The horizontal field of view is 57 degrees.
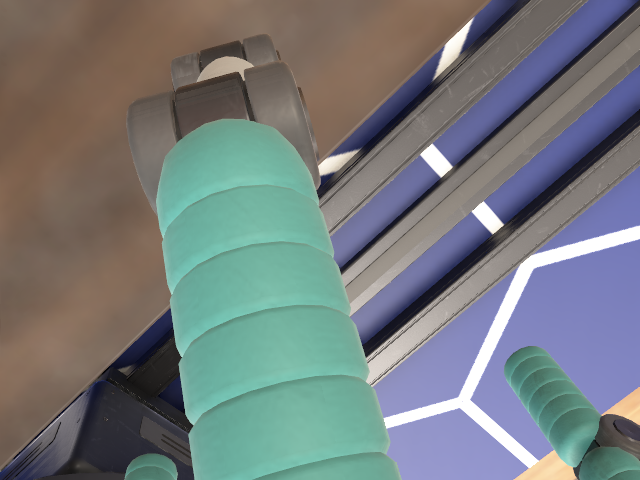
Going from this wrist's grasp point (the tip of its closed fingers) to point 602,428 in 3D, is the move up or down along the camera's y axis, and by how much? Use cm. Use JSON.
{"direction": "down", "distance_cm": 2.4}

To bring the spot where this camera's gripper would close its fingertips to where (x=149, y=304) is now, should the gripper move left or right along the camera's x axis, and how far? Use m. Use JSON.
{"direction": "left", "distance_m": 0.061}

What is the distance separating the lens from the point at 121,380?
71.1cm

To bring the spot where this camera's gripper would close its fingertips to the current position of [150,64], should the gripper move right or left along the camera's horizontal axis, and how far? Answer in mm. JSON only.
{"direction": "left", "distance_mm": 51}

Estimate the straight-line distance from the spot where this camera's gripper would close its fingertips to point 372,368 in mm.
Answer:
605

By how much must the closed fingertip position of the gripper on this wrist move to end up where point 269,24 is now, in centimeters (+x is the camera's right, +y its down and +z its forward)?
(-1.4, -9.3, 1.0)

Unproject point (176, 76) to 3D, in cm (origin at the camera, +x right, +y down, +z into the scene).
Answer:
(-2.4, -2.7, 9.7)

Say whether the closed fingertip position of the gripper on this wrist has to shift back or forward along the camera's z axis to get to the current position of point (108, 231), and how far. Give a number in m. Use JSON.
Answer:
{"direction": "forward", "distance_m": 0.032}

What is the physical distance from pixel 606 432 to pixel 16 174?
0.630ft

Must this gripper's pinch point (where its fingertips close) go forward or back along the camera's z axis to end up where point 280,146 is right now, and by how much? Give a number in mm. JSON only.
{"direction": "back", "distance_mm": 118}

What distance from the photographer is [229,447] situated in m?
0.042

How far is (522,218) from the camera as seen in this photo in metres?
0.707

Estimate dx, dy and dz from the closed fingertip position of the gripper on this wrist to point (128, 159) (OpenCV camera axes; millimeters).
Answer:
(-62, -52, 22)

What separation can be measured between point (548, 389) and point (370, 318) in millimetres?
591

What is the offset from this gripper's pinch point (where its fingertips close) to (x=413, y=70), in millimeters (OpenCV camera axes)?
(33, -82, 22)

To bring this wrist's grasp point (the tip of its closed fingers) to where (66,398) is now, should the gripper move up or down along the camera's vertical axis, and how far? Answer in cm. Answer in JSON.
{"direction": "down", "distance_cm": 3.7}

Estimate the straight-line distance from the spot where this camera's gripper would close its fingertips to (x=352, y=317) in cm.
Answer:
58.4

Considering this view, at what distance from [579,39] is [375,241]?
314mm

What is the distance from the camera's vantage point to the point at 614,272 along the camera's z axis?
0.776 m

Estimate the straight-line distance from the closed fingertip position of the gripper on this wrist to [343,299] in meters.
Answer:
0.125
